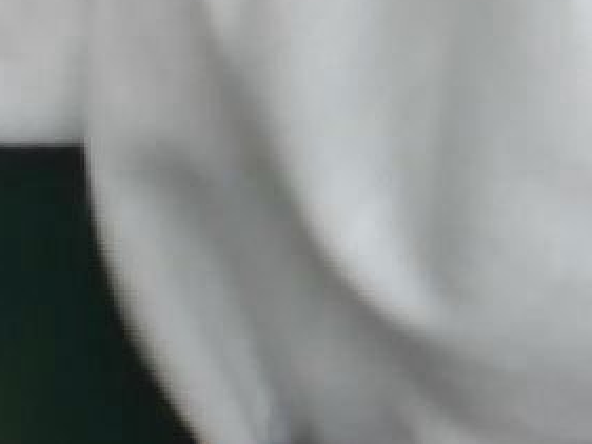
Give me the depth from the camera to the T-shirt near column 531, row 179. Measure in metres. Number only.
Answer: 0.104
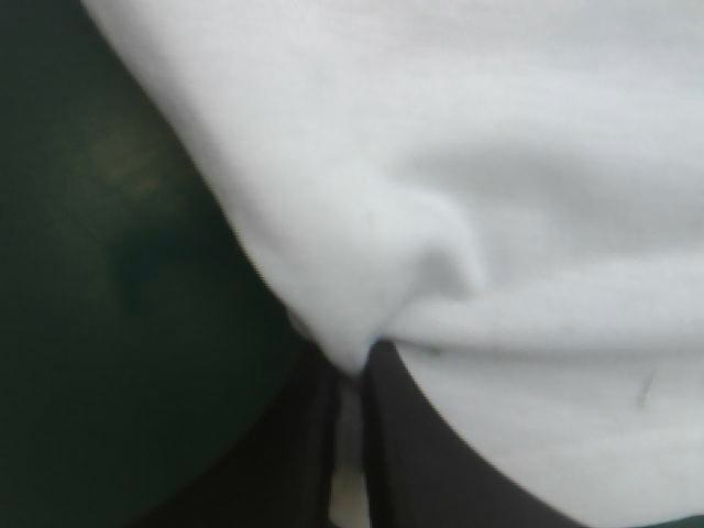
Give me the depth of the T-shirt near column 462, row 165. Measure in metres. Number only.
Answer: 0.101
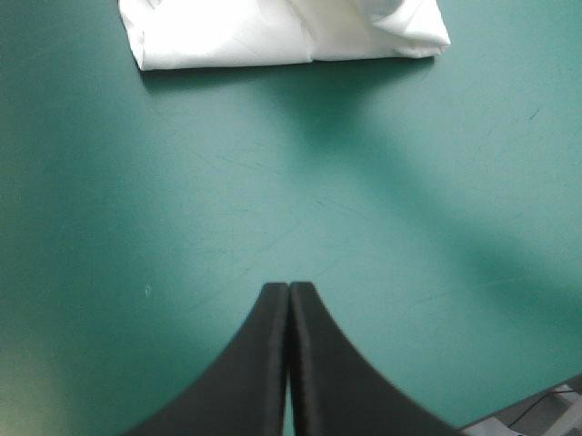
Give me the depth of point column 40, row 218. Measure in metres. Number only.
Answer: 0.334
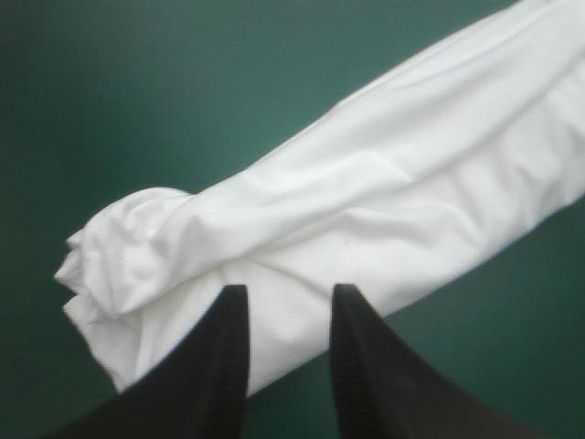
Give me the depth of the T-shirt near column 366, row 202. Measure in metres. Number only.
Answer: 0.310
